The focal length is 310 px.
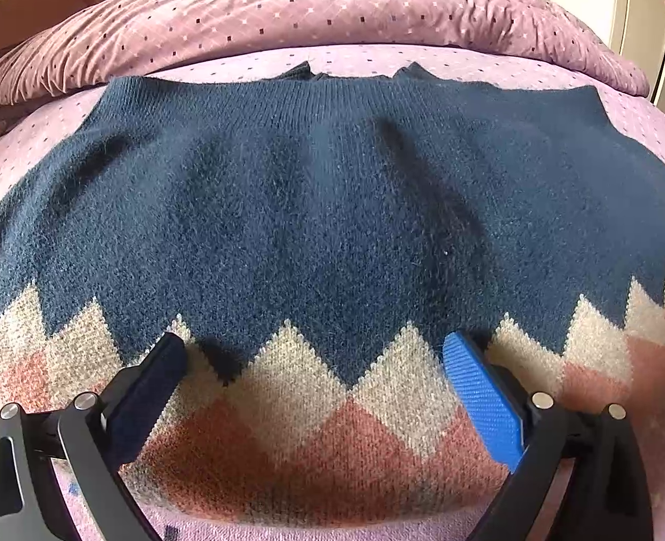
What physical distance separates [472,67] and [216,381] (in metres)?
0.458

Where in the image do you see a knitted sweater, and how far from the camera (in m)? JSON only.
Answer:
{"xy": [312, 206], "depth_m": 0.140}

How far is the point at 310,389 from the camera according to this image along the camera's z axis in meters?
0.109

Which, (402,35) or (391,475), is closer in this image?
(391,475)

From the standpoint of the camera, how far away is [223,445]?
0.314 ft

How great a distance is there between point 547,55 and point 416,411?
27.19 inches

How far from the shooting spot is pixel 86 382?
0.320 ft

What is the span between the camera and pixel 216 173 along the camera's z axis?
0.152 meters

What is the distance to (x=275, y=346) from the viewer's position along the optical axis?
0.378 ft

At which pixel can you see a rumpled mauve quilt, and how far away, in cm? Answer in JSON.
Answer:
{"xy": [312, 7], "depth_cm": 36.2}

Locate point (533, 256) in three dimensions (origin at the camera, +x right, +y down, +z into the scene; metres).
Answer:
(0.099, -0.005, 0.132)

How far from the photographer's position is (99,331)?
4.30 inches

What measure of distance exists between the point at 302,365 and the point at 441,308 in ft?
0.192

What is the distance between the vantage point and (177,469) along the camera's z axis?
8.8 cm

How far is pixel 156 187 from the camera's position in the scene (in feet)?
0.479

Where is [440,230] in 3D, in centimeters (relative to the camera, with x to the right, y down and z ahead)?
(4.7, -1.7, 13.3)

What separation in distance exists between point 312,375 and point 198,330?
48 millimetres

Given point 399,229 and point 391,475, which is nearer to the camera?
point 391,475

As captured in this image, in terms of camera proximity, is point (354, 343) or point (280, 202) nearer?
point (354, 343)
